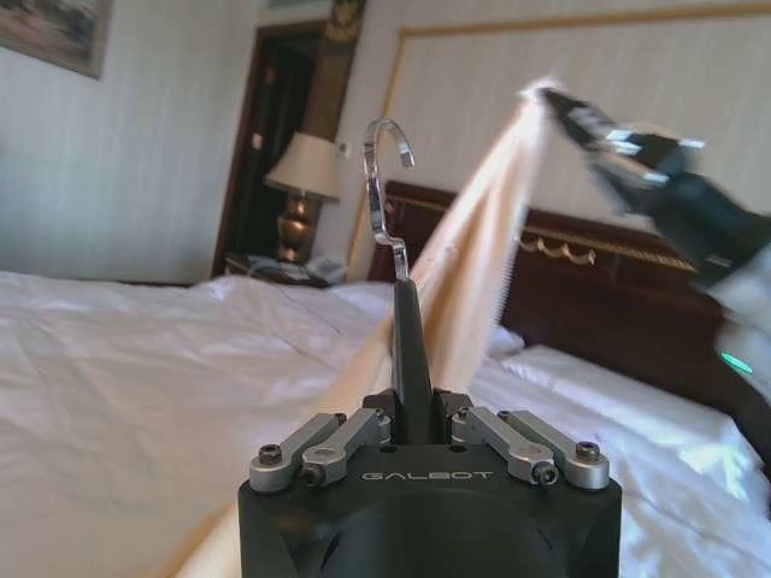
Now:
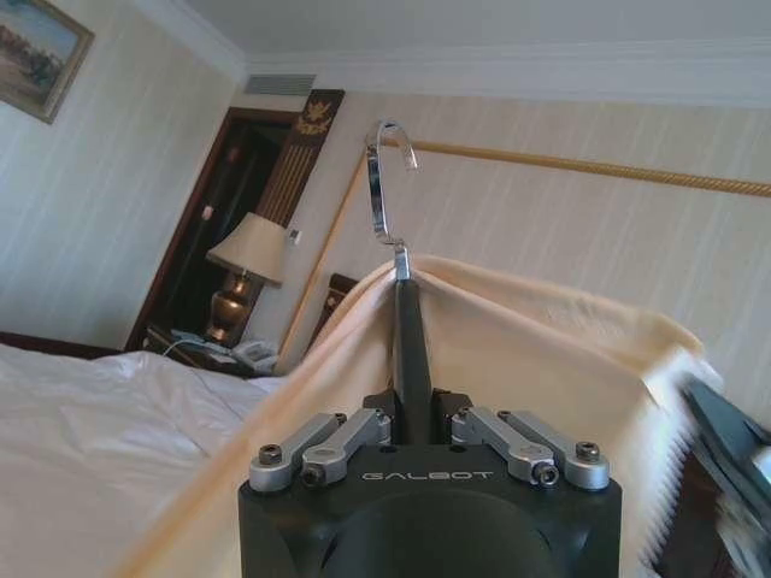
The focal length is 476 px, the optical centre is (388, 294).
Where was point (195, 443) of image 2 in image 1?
[289, 343]
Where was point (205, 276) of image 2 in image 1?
[267, 200]
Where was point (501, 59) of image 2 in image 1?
out of view
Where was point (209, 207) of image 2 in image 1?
[257, 135]
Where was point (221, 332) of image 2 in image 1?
[291, 252]
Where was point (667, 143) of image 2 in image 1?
out of view
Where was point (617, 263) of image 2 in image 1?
[679, 120]
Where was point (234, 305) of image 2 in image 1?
[299, 225]
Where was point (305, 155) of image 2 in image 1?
[340, 64]
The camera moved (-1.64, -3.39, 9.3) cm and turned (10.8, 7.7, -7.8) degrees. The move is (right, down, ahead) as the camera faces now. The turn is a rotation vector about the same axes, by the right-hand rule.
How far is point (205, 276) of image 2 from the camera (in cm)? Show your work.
In image 1: (267, 200)
Lens distortion: small
With the camera's turn undone = (267, 200) rotated by (-10.8, -7.7, 7.8) degrees = (208, 269)
Disparity in y = 269 - 276 = -7 px, too small to triangulate
Depth ≈ 352.2 cm
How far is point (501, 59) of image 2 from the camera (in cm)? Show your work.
In image 1: out of view, so can't triangulate
Depth ≈ 232.5 cm
